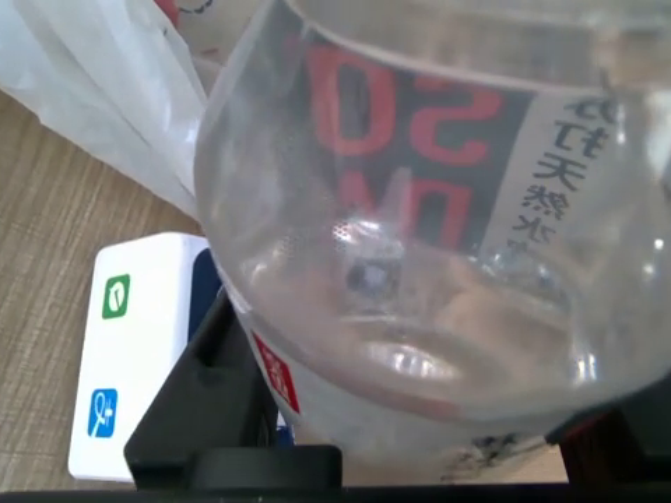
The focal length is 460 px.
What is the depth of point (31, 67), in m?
0.170
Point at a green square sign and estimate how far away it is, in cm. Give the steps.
Position in the image: (118, 284)
Edge pixels: (114, 317), (118, 277)
Span in the image = sqrt((118 - 114)^2 + (317 - 277)^2) = 40 px
Physical span ≈ 1.7 cm
Distance from the camera = focal length * physical span / span in the image = 460 * 1.7 / 40 = 19.6 cm
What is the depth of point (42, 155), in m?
0.198
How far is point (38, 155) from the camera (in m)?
0.196
